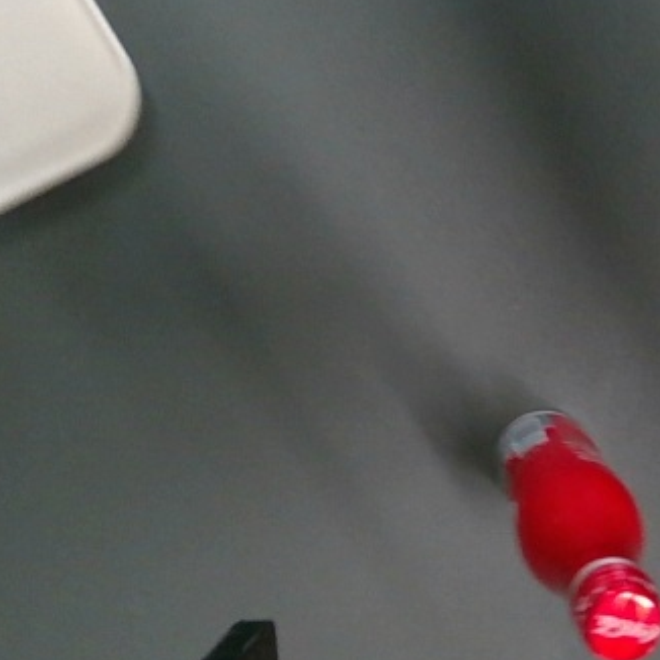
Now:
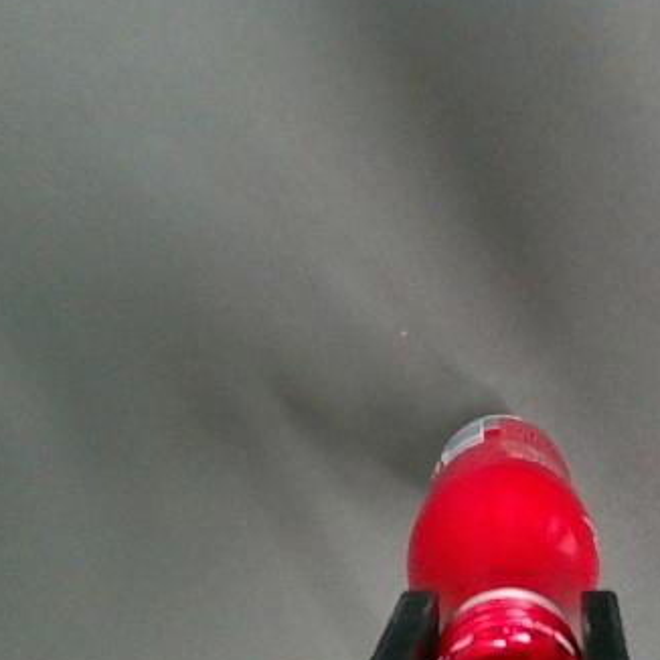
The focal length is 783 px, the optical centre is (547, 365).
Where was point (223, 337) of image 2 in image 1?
[367, 310]
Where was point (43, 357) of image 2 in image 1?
[221, 328]
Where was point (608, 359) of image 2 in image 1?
out of view
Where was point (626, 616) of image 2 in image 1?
out of view
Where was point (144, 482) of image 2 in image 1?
[304, 431]
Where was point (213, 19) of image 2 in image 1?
[356, 34]
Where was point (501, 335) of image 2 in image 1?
[597, 308]
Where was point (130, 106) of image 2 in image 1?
[288, 113]
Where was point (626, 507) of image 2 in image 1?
out of view
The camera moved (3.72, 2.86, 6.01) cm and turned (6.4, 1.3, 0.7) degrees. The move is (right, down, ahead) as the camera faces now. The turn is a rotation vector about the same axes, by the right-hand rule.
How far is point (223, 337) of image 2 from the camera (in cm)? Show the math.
Match in image 1: (367, 310)
Lens distortion: small
Corrected for the turn = (367, 310) rotated by (-6.4, -1.3, -0.7) degrees = (348, 400)
Parallax in x = 348 - 223 = 125 px
Pixels from centre = 348 - 547 = -199 px
Depth = (focal length * move right - pixels from centre * move ahead) / parallax = (783 * 3.72 - (-199) * 6.01) / 125 = (2912.76 - (-1195.99)) / 125 = 4108.75 / 125 = 32.9 cm
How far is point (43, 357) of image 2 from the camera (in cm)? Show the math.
Match in image 1: (221, 328)
Lens distortion: too large to triangulate
Depth ~ 31.0 cm
